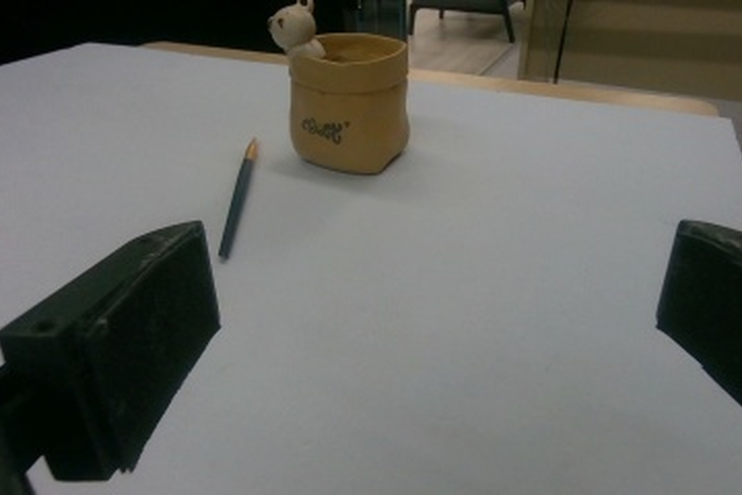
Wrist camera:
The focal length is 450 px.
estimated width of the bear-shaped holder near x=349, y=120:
8cm
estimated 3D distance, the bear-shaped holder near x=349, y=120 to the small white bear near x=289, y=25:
7cm
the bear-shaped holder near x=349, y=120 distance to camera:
29cm
